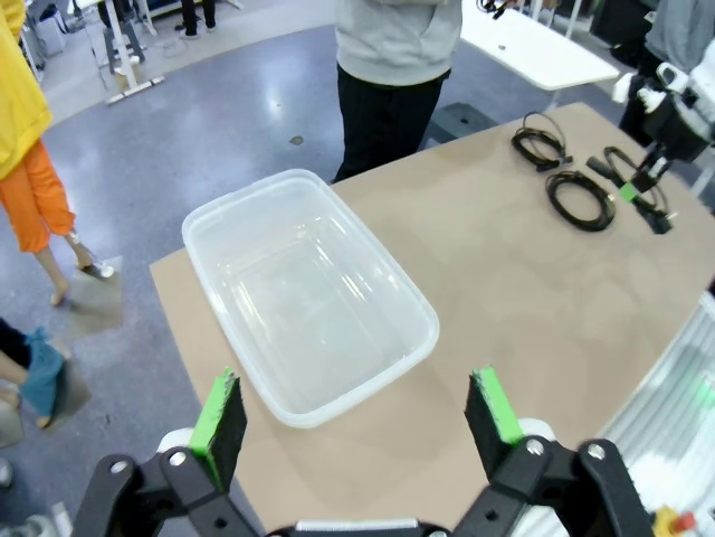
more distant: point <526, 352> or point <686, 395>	point <686, 395>
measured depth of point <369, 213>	0.687m
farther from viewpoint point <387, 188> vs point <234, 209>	point <387, 188>
